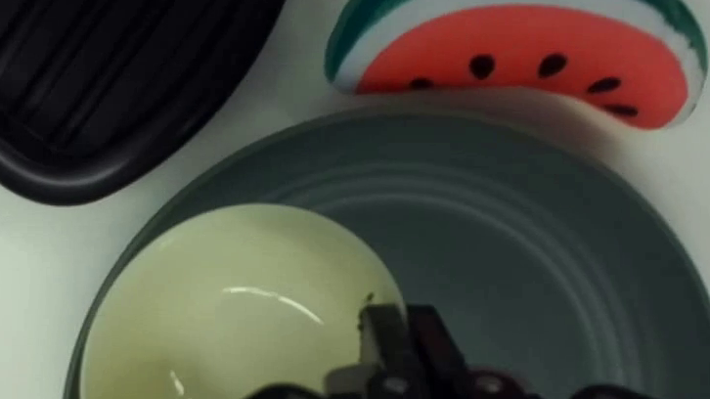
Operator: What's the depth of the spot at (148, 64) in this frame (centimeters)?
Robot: The spot at (148, 64) appears at a camera distance of 27.0 centimeters.
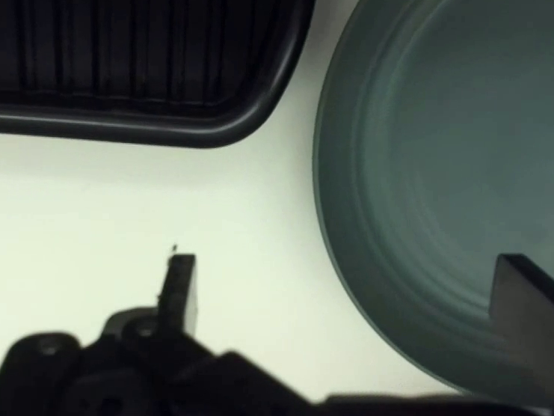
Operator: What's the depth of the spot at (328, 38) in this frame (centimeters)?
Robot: The spot at (328, 38) appears at a camera distance of 25.5 centimeters.
